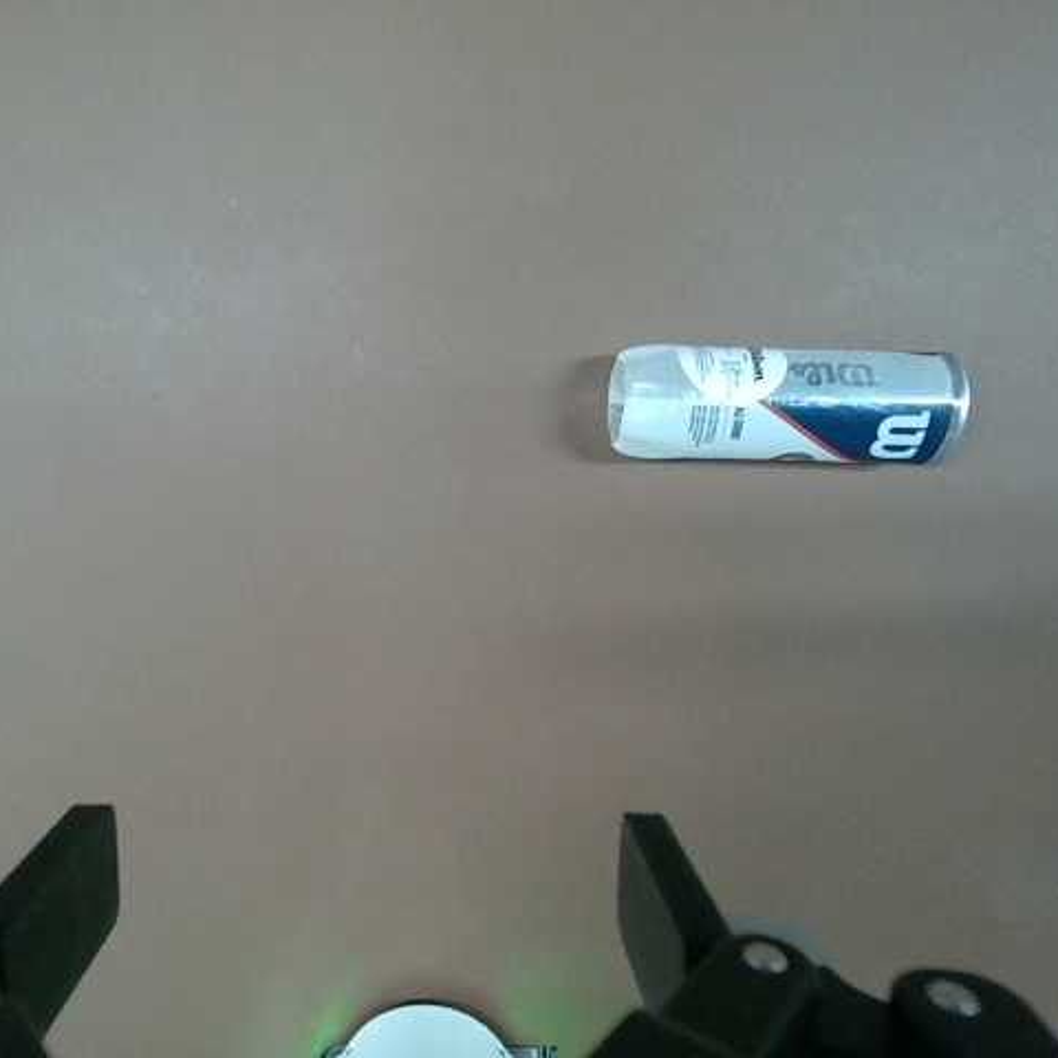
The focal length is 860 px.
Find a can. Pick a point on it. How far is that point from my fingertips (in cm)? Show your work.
Where the fingertips would meet: at (369, 861), depth ≈ 16.4 cm
Can: at (684, 402), depth ≈ 54.1 cm
Forward = object depth − fingertip depth = 54.1 − 16.4 = 37.7 cm
Right of the fingertips ≈ 17.6 cm
Down from the fingertips ≈ -14.9 cm
Straight-line distance = √(forward² + right² + down²) = √(37.7² + 17.6² + (-14.9)²) = 44.2 cm
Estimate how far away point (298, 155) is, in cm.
59.6
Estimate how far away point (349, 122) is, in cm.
59.1
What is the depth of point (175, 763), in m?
0.680
